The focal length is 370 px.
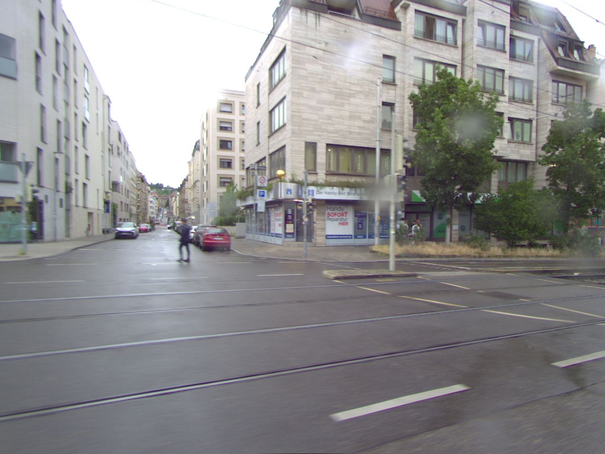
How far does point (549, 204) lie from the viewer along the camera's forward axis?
24.0 metres

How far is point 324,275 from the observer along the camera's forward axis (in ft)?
36.0

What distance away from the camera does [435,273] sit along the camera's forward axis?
42.6 ft

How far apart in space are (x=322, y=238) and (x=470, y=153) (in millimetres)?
10158

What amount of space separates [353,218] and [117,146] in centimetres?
5530

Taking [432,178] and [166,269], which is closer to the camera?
[166,269]

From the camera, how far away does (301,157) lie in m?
23.9

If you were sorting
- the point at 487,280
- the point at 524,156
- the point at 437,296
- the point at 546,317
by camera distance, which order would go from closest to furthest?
1. the point at 546,317
2. the point at 437,296
3. the point at 487,280
4. the point at 524,156

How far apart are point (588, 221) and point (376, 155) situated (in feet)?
73.5

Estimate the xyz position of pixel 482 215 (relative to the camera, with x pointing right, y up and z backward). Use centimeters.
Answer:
(1246, 74, -2554)

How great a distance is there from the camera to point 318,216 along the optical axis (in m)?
24.5

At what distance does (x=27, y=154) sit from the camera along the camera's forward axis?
22.5m

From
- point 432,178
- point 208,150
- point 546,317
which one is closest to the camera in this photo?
point 546,317

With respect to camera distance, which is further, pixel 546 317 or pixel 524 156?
pixel 524 156

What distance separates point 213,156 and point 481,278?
51.2 meters

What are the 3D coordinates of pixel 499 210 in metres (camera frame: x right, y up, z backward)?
(12.62, 1.01, -23.58)

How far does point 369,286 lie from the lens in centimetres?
957

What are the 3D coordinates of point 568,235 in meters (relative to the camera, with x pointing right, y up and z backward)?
(19.58, -0.62, -27.04)

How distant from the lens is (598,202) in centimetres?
2500

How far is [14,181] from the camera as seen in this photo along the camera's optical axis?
21906 millimetres

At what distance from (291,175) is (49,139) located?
17536 mm

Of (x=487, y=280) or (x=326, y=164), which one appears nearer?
(x=487, y=280)

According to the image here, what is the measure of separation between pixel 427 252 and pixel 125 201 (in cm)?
7210
